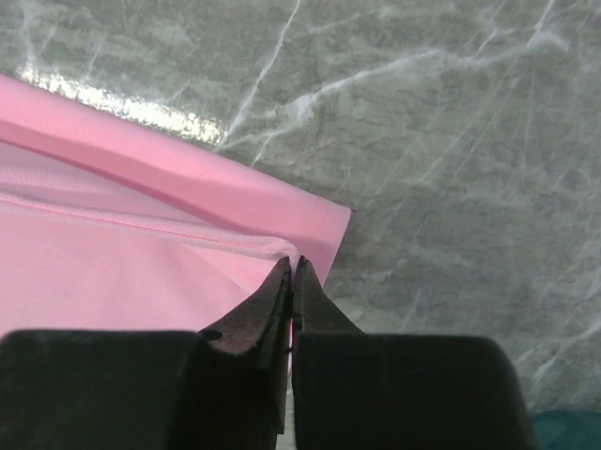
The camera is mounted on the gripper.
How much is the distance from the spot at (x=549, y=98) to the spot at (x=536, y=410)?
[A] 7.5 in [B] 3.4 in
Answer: A
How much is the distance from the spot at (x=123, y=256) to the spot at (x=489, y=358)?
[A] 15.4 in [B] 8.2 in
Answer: B
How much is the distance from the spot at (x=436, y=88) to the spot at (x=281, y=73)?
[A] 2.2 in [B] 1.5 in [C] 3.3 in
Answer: C
